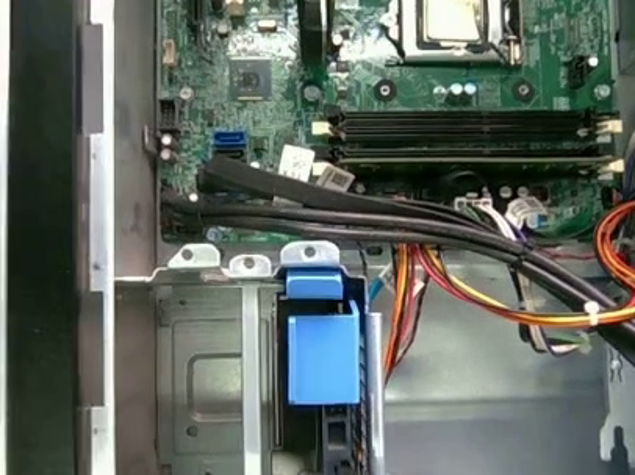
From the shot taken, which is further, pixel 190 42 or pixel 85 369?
pixel 190 42

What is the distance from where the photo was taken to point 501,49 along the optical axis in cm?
33.2

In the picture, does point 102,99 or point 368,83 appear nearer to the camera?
point 102,99

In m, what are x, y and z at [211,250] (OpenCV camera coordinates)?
(-0.031, 0.004, 0.182)

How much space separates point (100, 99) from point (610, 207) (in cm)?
26.5

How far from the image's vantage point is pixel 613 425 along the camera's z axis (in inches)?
10.95

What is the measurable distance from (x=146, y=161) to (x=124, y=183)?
0.039m

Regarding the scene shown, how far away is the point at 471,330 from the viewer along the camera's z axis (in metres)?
0.339

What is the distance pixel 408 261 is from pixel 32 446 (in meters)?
0.164

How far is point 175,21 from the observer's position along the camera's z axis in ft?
1.094

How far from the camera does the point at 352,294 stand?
19.6 cm

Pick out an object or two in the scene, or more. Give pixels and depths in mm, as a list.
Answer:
- drive cage (204,391): 330 mm
- disk (326,361): 181 mm

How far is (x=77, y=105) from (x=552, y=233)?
0.823 feet

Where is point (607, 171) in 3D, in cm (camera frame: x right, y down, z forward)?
(14.8, -3.4, 31.5)

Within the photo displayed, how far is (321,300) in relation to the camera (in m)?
0.184

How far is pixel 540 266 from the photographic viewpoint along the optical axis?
0.262 meters

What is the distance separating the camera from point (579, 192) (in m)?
0.332

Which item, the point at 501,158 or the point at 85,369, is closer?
the point at 85,369
